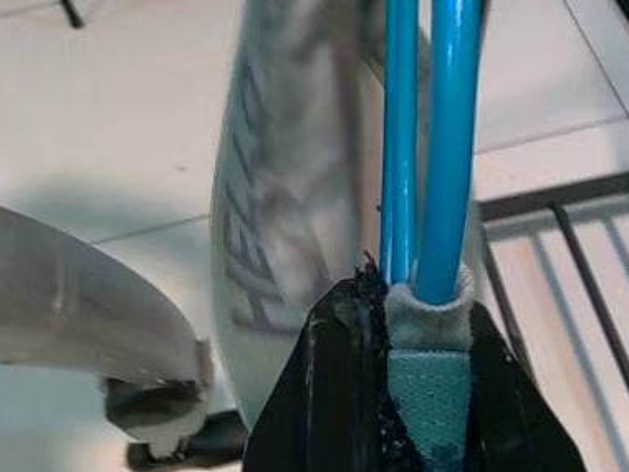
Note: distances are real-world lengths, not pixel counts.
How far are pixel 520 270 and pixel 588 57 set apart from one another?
1.289ft

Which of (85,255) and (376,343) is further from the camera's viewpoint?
(85,255)

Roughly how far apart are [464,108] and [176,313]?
20.06 inches

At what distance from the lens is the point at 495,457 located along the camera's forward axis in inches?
2.74

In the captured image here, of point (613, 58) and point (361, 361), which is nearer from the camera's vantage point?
point (361, 361)

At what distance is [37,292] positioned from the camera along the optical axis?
39.9cm

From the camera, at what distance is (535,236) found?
0.954m

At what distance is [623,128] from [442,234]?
1044 mm

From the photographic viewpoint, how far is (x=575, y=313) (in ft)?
2.956

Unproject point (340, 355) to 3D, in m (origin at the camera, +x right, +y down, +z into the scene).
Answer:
(0.003, 0.014, 0.080)

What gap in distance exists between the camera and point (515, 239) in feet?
3.138

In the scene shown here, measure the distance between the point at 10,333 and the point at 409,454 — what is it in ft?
1.232

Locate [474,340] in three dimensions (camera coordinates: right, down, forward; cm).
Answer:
(2.0, 1.3, 8.1)

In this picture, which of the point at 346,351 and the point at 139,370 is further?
the point at 139,370

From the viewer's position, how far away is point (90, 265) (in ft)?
1.475

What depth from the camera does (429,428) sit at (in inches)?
2.96

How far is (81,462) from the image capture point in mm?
875

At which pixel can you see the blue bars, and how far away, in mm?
[436, 78], 69 mm
